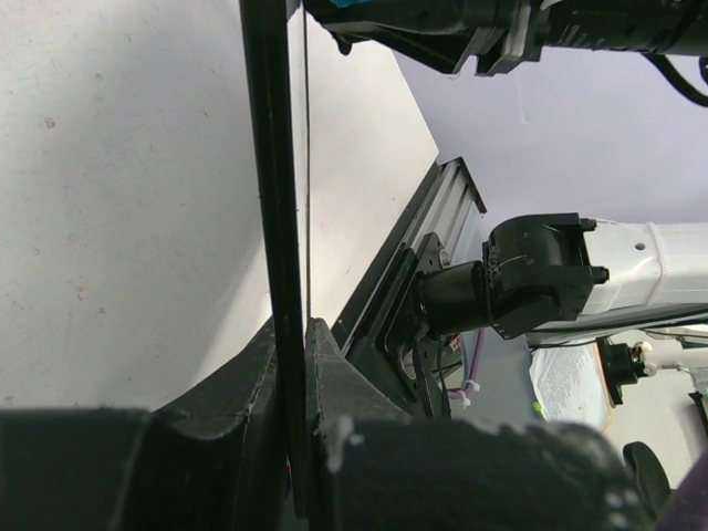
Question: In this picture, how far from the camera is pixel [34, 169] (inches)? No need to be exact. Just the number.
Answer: 8

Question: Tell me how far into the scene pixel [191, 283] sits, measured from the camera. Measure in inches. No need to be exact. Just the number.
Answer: 10

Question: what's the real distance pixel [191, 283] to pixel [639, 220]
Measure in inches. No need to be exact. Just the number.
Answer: 25

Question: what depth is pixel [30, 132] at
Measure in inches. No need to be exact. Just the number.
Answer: 8

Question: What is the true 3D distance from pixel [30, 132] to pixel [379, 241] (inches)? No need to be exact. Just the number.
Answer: 12

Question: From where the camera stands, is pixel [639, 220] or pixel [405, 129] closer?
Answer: pixel [405, 129]

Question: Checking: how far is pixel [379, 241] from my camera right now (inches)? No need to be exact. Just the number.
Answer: 18

